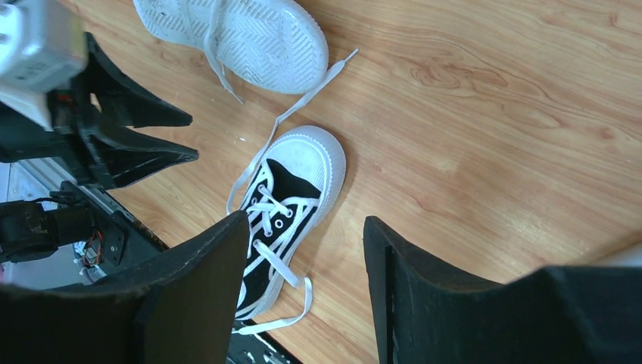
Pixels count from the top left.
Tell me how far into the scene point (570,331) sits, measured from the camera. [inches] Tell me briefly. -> About 1.2 inches.
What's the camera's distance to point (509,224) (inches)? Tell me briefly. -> 11.2 inches.
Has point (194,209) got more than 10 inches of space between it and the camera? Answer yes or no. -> yes
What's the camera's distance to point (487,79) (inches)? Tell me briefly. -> Close to 11.0 inches.
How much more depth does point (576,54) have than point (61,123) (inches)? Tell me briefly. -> Something like 1.4 inches.
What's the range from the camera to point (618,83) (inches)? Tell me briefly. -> About 9.5 inches from the camera.
